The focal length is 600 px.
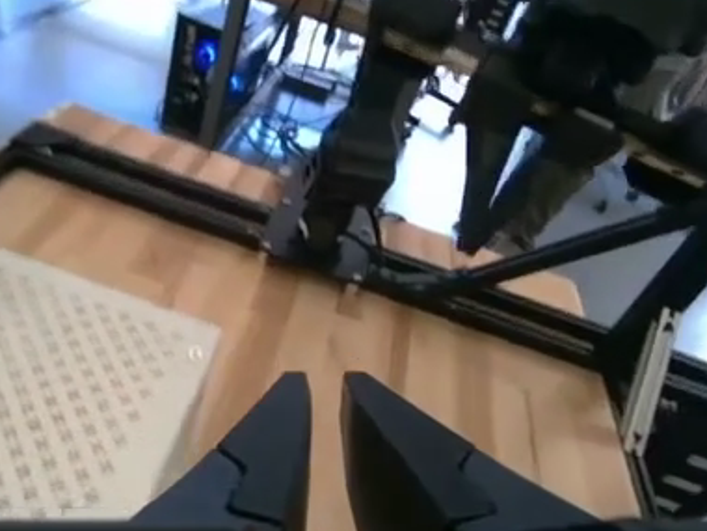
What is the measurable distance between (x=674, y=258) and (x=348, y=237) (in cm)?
34.5

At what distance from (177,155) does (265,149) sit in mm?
1698

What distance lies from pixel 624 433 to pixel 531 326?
15.7 centimetres

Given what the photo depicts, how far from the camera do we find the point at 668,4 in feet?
0.857

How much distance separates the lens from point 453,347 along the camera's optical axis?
2.316 ft

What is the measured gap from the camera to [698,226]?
654 millimetres

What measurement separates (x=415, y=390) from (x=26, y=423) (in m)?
0.423

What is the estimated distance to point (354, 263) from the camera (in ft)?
2.370

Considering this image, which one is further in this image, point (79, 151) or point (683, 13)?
point (79, 151)

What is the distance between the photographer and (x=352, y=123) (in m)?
0.636

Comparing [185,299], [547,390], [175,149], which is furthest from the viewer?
[175,149]

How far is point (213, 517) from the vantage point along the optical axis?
2.22 inches

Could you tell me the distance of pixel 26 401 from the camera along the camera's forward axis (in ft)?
0.923

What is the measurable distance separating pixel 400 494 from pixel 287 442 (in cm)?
1.5

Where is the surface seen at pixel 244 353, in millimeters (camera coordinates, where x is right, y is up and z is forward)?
(-108, -86, 584)

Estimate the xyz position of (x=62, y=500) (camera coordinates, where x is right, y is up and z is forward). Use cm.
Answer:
(-13.0, -10.5, 24.9)

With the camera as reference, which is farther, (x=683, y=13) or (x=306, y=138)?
(x=306, y=138)

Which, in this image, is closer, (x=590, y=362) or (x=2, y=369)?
(x=2, y=369)

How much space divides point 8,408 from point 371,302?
19.11 inches

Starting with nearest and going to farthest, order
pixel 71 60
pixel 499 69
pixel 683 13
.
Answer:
pixel 683 13, pixel 499 69, pixel 71 60

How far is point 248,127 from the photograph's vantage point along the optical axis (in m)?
2.578

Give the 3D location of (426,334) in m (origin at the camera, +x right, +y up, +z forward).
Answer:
(0.082, -0.080, 0.708)

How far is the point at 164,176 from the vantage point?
748 millimetres
